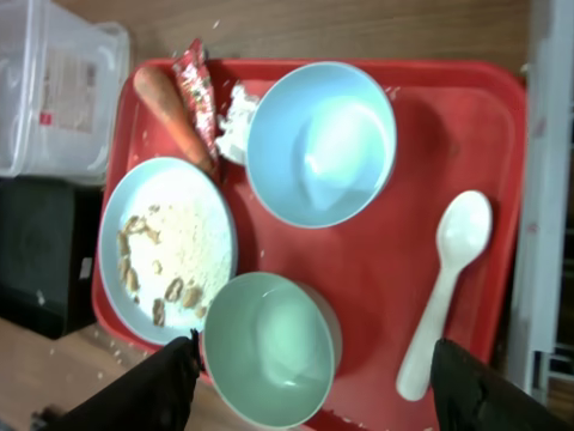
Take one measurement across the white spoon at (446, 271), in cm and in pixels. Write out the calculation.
True size ≈ 15.5 cm
Edge pixels: (398, 391), (479, 192)
Apparent size = √((479 − 398)² + (391 − 192)²) = 215 px
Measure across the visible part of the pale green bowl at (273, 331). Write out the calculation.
True size ≈ 11.2 cm
Edge pixels: (204, 329), (334, 372)
Apparent size = √((334 − 204)² + (372 − 329)²) = 137 px
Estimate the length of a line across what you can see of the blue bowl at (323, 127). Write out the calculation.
True size ≈ 11.7 cm
Edge pixels: (321, 62), (321, 226)
Apparent size = 226 − 62 = 164 px
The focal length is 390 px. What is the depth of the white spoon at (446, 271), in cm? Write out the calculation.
Distance from the camera = focal length × true size ÷ apparent size = 390 × 15.5 ÷ 215 = 28.1 cm
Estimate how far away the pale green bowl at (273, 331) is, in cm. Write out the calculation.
Distance from the camera = focal length × true size ÷ apparent size = 390 × 11.2 ÷ 137 = 31.9 cm
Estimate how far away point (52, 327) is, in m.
0.453
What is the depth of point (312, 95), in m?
0.305
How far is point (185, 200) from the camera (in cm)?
38.2
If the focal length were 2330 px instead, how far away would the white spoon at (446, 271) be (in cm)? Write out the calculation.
Distance from the camera = focal length × true size ÷ apparent size = 2330 × 15.5 ÷ 215 = 168.0 cm
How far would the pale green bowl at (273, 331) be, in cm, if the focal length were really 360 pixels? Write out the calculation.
Distance from the camera = focal length × true size ÷ apparent size = 360 × 11.2 ÷ 137 = 29.4 cm
